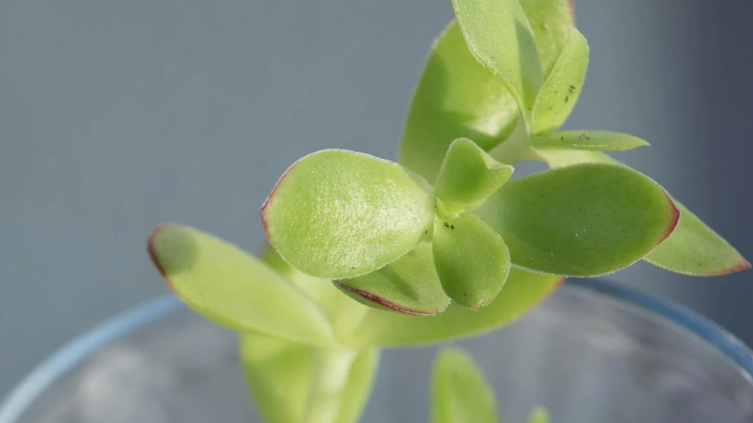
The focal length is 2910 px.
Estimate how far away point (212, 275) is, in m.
0.355
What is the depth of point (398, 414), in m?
0.428
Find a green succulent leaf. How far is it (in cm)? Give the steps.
Pixel: (458, 316)
Edges: (372, 335), (558, 286)
Span in pixels = sqrt((558 - 372)^2 + (335 - 286)^2) = 192 px
True span ≈ 2.3 cm
Distance = focal length * true span / span in pixels = 2910 * 2.3 / 192 = 34.9 cm
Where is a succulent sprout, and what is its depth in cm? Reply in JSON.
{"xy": [378, 299], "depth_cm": 32.9}
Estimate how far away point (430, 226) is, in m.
0.338
